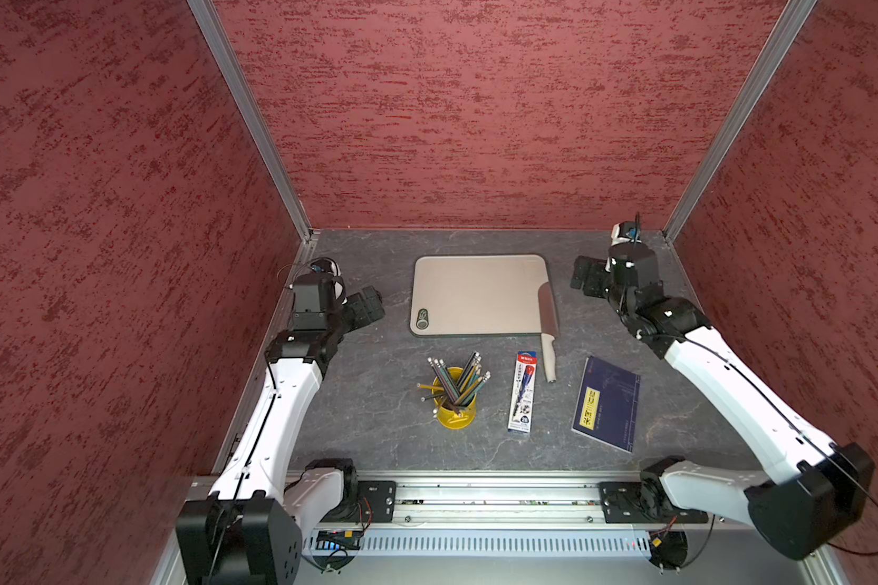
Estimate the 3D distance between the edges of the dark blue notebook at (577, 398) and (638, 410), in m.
0.14
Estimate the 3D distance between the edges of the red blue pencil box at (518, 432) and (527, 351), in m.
0.19
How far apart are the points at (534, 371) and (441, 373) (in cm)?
25.5
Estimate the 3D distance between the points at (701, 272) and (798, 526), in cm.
82.9
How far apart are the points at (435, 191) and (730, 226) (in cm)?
80.7
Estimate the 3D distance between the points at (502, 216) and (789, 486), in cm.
94.7
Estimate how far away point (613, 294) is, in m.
0.63
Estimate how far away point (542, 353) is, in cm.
95.3
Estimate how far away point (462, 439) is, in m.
0.83
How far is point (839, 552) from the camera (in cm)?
70.3
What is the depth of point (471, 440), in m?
0.83
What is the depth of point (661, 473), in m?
0.66
